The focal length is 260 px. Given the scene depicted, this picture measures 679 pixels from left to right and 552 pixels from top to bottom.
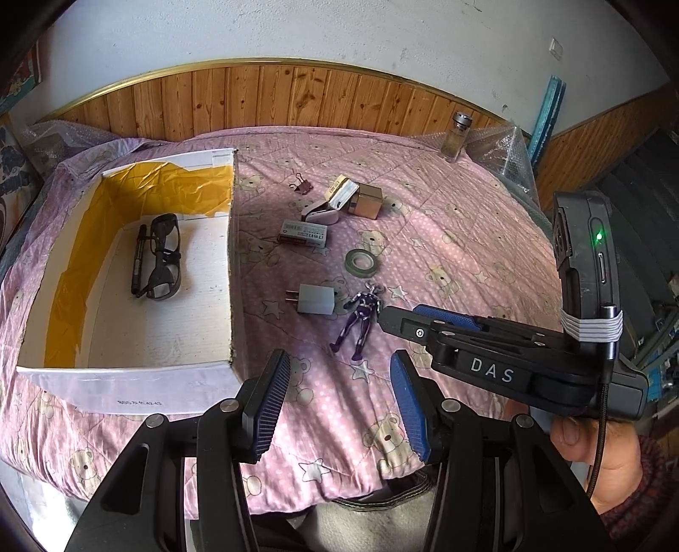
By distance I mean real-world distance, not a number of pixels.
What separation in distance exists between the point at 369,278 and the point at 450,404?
0.968 ft

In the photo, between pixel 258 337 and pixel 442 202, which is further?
pixel 442 202

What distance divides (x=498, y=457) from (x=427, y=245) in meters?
0.414

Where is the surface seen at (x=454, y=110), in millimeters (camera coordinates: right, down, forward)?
(405, -627, 698)

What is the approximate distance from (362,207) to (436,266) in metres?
0.160

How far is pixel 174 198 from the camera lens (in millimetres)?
330

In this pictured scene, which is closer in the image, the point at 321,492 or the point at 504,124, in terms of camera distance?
the point at 321,492

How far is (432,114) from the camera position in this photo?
2.308ft

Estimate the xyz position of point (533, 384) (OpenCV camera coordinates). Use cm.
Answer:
(8.1, 4.0, 8.1)

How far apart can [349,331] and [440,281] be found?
182mm

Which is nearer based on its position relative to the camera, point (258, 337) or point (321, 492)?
point (321, 492)

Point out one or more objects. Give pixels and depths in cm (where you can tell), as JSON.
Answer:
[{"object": "black pen", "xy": [138, 259], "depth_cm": 29.3}, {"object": "small printed box", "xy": [304, 234], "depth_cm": 37.3}, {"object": "glass jar", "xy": [456, 136]}, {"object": "white cardboard box", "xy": [231, 271]}, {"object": "stapler", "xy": [324, 212], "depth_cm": 40.8}, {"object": "brown cube box", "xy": [364, 201], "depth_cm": 42.5}]

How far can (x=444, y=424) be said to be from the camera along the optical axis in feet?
0.233

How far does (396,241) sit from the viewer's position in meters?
0.428

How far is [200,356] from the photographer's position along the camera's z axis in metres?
0.250

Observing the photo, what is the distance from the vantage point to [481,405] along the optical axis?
26.9cm

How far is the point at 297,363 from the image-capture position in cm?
26.9

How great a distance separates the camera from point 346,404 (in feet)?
0.799
